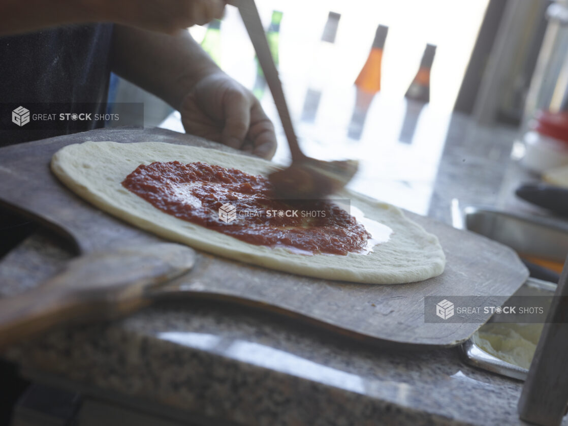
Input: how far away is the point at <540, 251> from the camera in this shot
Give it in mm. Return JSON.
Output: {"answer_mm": 943}
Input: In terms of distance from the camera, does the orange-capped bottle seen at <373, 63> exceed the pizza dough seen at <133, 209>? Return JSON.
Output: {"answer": true}
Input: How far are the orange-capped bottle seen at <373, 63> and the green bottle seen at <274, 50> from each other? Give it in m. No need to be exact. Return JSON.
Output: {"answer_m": 0.28}
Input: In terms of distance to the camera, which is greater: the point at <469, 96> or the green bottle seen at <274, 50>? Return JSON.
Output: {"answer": "point at <469, 96>"}
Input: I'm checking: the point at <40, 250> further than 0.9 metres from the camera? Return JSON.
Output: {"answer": false}
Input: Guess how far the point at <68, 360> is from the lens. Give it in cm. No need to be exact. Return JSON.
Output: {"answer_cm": 53}
